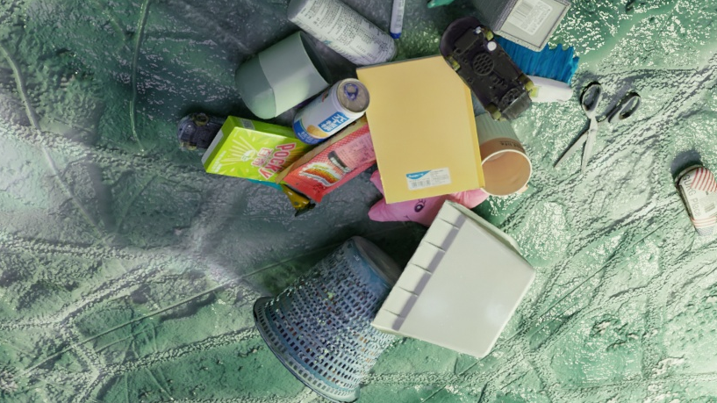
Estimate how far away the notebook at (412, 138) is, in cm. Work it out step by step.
Edge pixels: (410, 59), (434, 197)
Actual span ≈ 19.0 cm
Span in pixels = √((434 − 410)² + (197 − 59)²) = 140 px
Focal length ≈ 810 px
Distance = focal length × actual span ÷ span in pixels = 810 × 19.0 ÷ 140 = 109.9 cm
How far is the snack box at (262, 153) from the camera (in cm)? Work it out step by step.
Edge pixels: (216, 135), (306, 151)
Actual span ≈ 12.9 cm
Span in pixels = √((306 − 216)² + (151 − 135)²) = 91 px
Distance = focal length × actual span ÷ span in pixels = 810 × 12.9 ÷ 91 = 114.8 cm
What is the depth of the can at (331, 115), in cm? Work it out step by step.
Edge pixels: (295, 134), (366, 88)
Actual span ≈ 11.4 cm
Span in pixels = √((366 − 295)² + (134 − 88)²) = 85 px
Distance = focal length × actual span ÷ span in pixels = 810 × 11.4 ÷ 85 = 108.6 cm
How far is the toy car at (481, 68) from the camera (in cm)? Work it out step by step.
Edge pixels: (451, 23), (523, 112)
Actual span ≈ 14.8 cm
Span in pixels = √((523 − 451)² + (112 − 23)²) = 114 px
Distance = focal length × actual span ÷ span in pixels = 810 × 14.8 ÷ 114 = 105.2 cm
